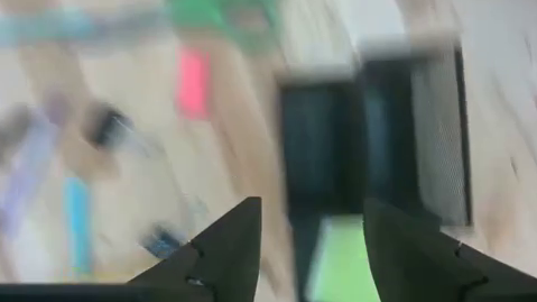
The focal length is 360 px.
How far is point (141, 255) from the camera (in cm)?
31.0
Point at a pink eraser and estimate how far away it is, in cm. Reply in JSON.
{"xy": [194, 66], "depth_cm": 30.1}
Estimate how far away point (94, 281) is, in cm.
31.3
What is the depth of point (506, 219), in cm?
29.3
